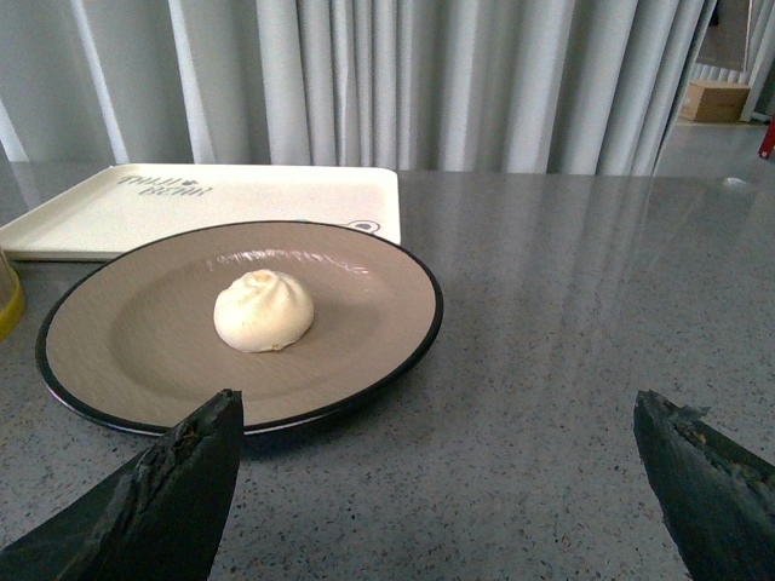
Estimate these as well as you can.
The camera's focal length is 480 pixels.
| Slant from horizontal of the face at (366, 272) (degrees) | 31 degrees |
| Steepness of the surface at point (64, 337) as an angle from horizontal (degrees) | 23 degrees |
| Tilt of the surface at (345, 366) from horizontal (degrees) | 26 degrees |
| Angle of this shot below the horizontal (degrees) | 29 degrees |
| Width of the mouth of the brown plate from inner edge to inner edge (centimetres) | 20.3 cm |
